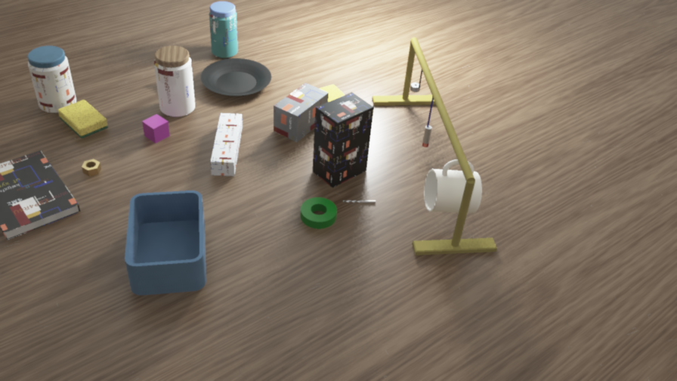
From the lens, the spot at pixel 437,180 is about 1.27 m away.
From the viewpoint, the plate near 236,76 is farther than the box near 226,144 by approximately 0.27 m.
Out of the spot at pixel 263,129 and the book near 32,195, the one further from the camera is the spot at pixel 263,129.
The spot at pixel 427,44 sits 1.92 m from the camera.
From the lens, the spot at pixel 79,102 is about 1.56 m away.
